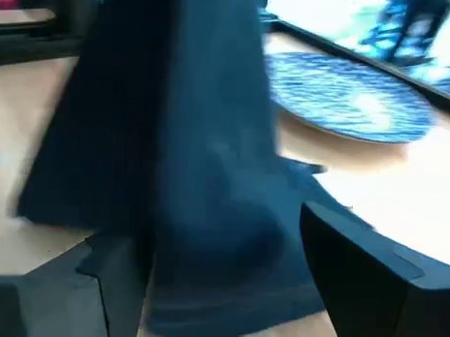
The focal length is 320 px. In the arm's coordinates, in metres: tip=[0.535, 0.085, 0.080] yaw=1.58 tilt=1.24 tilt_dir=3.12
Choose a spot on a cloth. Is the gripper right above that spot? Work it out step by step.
Cloth: pixel (206, 182)
Spot straight below the gripper: (235, 217)
Gap right in the image ≈ -0.013 m
Gap up in the image ≈ -0.002 m
Image right, in the arm's axes = (cos(yaw), sin(yaw)) = (cos(1.58), sin(1.58)) = (-0.009, 1.000)
Image up, in the arm's axes = (-sin(yaw), cos(yaw)) = (-1.000, -0.009)
Move = gap right × image right + gap up × image up = -0.013 × (-0.009, 1.000) + (-0.002) × (-1.000, -0.009) = (0.002, -0.013) m
New position = tip + move = (0.535, 0.085) + (0.002, -0.013) = (0.537, 0.072) m
Length of the move = √(0.002² + (-0.013)²) = 0.013 m
Lined up (within 0.02 m)? 0.013 < 0.02, so yes
